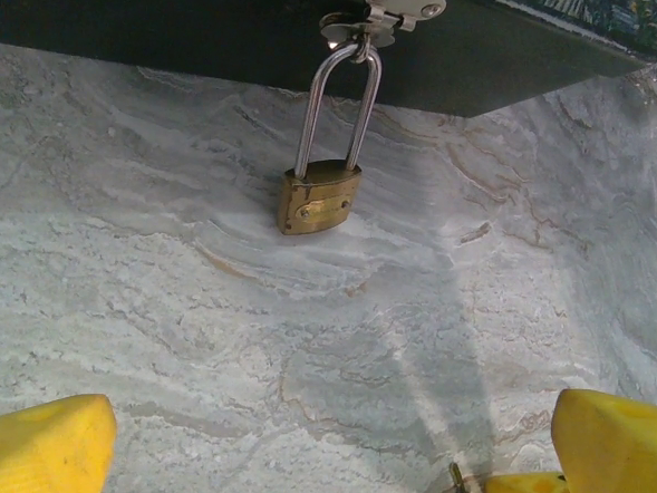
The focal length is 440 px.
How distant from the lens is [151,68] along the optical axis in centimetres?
15.1

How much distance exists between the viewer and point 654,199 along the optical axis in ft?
1.100

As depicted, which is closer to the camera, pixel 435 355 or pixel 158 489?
pixel 158 489

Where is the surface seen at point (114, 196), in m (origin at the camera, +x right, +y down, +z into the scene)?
(-0.071, -0.017, 0.145)

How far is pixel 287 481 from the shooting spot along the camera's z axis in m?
0.176

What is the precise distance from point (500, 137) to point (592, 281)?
125 mm

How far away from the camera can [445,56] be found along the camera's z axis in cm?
14.7

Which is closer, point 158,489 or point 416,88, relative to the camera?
point 158,489

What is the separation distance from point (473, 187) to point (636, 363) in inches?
8.27

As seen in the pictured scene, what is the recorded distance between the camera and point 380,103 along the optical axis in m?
0.200

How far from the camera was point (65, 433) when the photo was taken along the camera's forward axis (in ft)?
0.252

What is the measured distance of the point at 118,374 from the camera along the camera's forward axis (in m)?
0.145

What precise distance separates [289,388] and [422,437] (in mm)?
80

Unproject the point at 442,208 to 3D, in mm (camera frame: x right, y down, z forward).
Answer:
(57, -19, 221)

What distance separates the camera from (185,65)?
0.150 meters

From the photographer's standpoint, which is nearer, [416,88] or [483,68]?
[483,68]

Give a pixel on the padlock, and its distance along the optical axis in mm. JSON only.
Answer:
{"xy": [319, 199], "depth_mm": 160}

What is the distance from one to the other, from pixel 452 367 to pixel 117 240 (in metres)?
0.168
